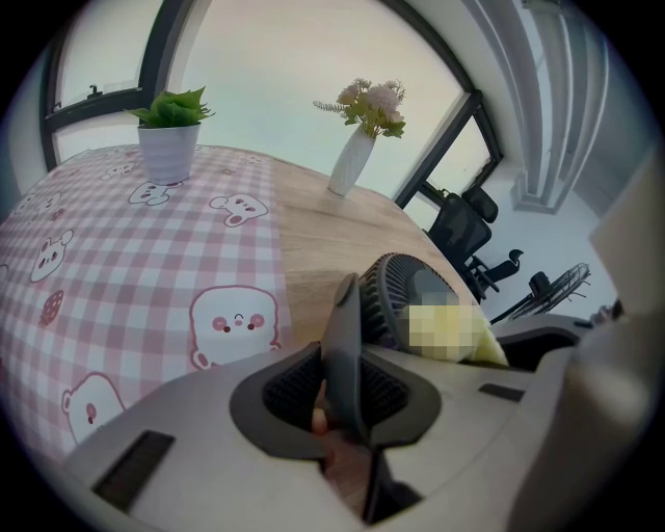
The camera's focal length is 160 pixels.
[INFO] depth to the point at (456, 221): 101.1 centimetres
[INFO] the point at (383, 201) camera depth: 63.5 centimetres
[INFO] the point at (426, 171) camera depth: 98.8 centimetres
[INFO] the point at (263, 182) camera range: 30.1 centimetres
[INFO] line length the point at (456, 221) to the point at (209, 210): 144.6 centimetres
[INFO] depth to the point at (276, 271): 17.6 centimetres
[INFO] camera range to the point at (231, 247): 16.7 centimetres
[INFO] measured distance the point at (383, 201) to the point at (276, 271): 61.7 centimetres
